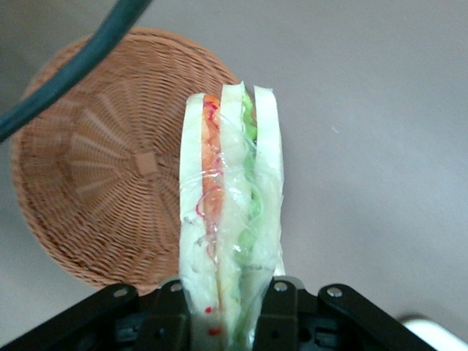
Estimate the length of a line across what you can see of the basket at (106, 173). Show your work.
Physical size: about 28.6 cm
Edges: (72, 274), (151, 29)
Size in pixels = sqrt((151 - 72)^2 + (274 - 29)^2) = 257 px
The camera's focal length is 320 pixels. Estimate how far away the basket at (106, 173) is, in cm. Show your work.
Distance from the camera = focal length * physical size / size in pixels = 320 * 28.6 / 257 = 35.6 cm
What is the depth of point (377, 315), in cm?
9.9
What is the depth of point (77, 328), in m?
0.09
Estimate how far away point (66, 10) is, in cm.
39.3
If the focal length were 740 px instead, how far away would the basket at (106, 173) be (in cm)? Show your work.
Distance from the camera = focal length * physical size / size in pixels = 740 * 28.6 / 257 = 82.4 cm
